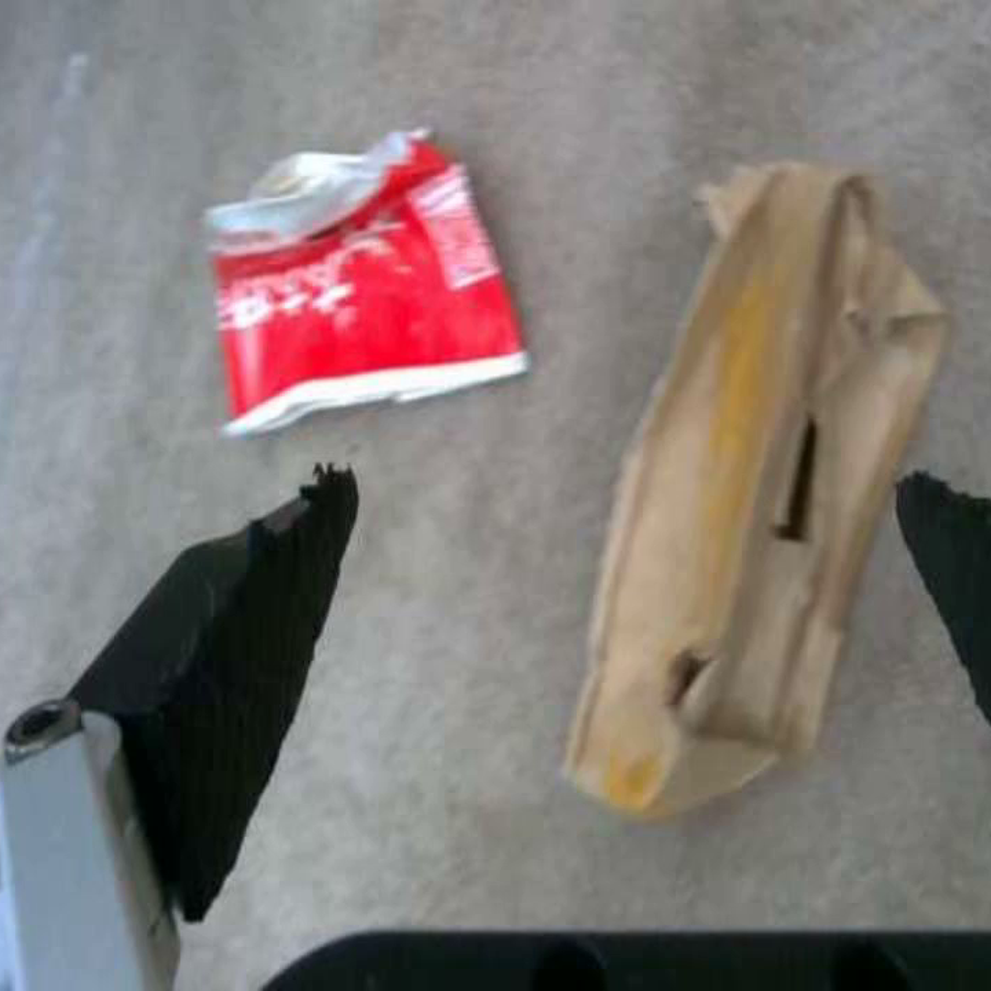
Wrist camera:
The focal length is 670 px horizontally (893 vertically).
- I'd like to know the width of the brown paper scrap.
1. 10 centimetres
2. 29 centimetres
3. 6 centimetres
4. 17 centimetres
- 1.
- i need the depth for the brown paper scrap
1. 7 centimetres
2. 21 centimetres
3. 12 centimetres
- 2.
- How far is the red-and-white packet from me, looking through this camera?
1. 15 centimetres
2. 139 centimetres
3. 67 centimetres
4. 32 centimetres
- 4.
